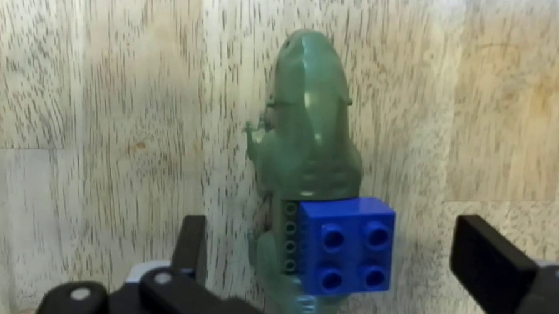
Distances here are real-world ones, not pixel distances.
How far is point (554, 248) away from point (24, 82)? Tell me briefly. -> The distance separating point (554, 248) and point (24, 82) is roughly 29.4 cm.
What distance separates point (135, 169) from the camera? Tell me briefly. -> The z-distance from the camera to point (135, 169) is 21.9 cm.
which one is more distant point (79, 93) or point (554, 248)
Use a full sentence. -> Looking at point (79, 93) and point (554, 248), the one further back is point (554, 248).
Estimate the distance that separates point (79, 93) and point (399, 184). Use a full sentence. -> A straight line from point (79, 93) to point (399, 184) would be 16.7 cm long.
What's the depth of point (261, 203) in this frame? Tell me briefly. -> From the lens, point (261, 203) is about 23.4 cm away.
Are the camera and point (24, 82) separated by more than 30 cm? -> nope
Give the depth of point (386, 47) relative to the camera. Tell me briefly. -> Point (386, 47) sits 23.3 cm from the camera.
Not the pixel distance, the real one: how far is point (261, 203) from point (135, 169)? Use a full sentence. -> Point (135, 169) lies at a distance from point (261, 203) of about 6.5 cm.
